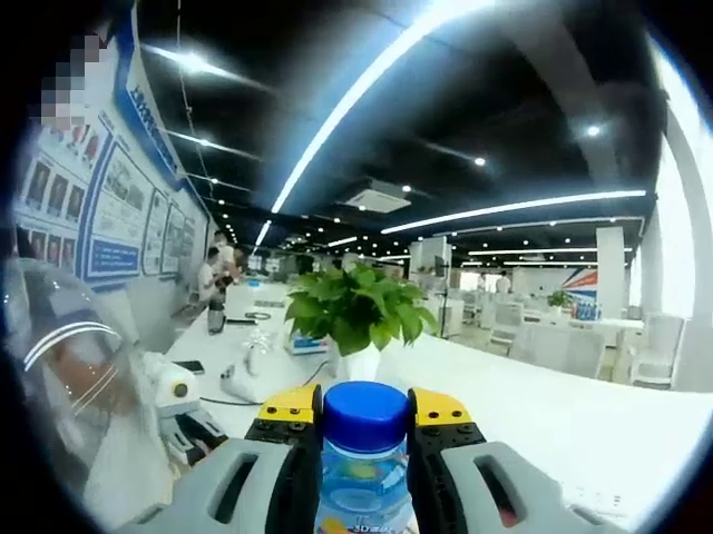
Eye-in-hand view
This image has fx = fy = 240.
What is the depth value of point [181, 357]? 0.49 meters.
What is the depth value of point [374, 451]? 0.08 meters.
What is the depth value of point [285, 142]? 2.73 meters.
